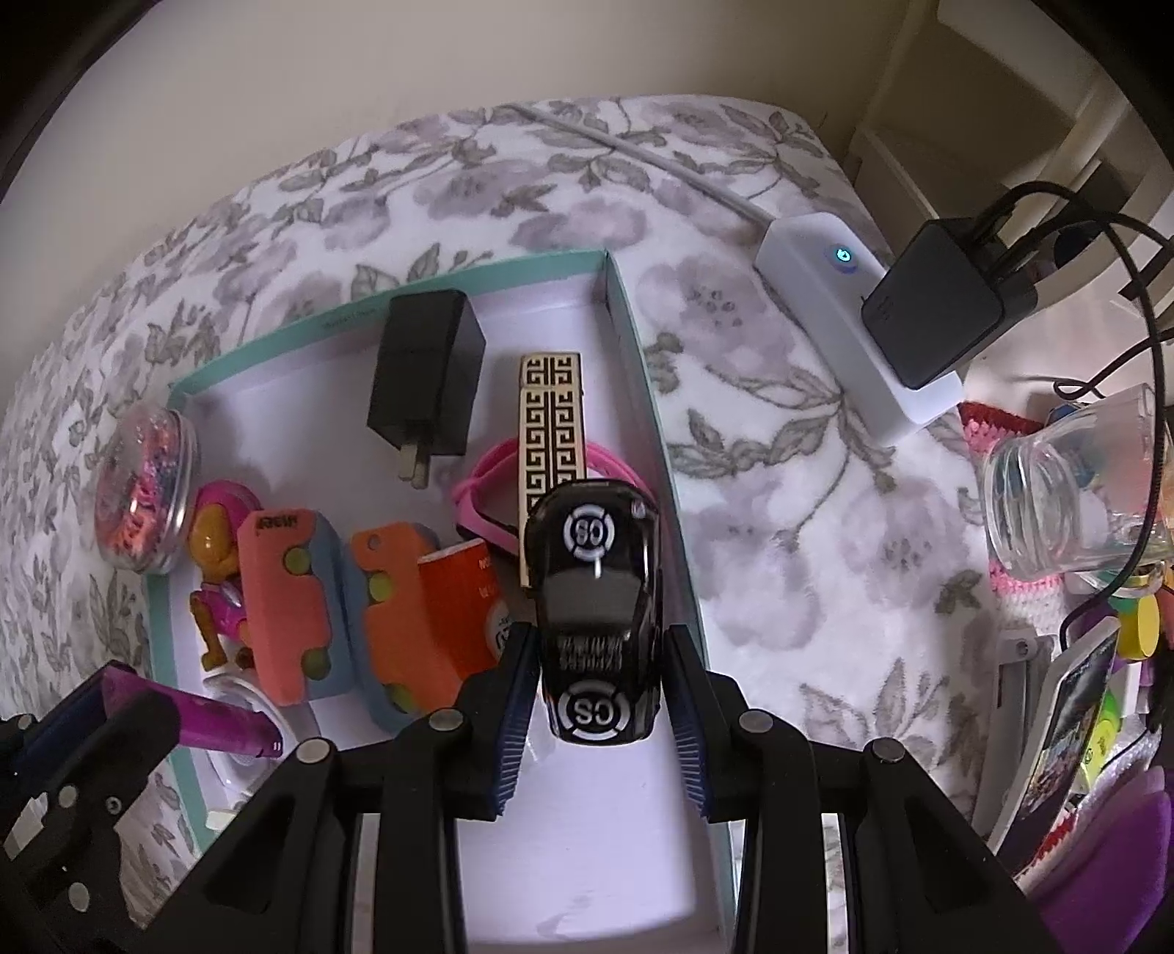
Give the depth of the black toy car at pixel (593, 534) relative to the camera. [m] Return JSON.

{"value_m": 0.10}

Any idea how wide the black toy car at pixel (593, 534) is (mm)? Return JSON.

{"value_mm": 29}

